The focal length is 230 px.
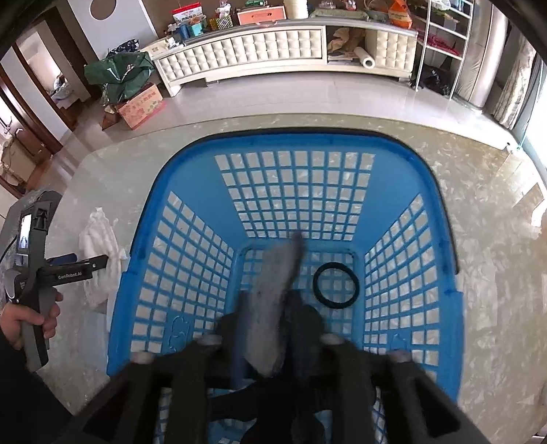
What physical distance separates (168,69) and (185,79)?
15.5 cm

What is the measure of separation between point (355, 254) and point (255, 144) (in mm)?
141

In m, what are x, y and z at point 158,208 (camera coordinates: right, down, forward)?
(-0.064, -0.009, 0.116)

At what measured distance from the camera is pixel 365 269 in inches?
7.70

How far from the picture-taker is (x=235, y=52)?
108.3cm

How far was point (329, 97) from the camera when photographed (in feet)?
3.471

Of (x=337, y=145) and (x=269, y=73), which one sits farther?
(x=269, y=73)

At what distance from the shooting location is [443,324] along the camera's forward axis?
7.5cm

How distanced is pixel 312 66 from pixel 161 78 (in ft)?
3.340

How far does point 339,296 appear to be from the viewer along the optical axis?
194 mm

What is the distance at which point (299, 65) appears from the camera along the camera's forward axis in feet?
3.747

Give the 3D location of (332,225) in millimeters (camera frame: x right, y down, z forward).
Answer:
(51, 2, 192)

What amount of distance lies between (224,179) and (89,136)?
94.00 inches

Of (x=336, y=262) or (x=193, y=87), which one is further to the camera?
(x=193, y=87)

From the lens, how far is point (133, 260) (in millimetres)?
98

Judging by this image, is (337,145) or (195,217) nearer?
(337,145)

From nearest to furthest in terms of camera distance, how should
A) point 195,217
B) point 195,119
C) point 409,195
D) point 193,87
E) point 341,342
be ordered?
point 341,342, point 409,195, point 195,217, point 195,119, point 193,87

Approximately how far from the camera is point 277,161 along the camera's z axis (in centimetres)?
14.1

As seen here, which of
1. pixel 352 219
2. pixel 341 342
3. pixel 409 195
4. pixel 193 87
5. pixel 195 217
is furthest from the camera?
pixel 193 87

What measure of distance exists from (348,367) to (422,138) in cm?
36.3

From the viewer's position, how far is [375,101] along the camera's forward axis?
101.7cm

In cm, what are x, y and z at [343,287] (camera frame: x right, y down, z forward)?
(6.5, 6.0, 19.7)

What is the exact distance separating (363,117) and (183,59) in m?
1.404
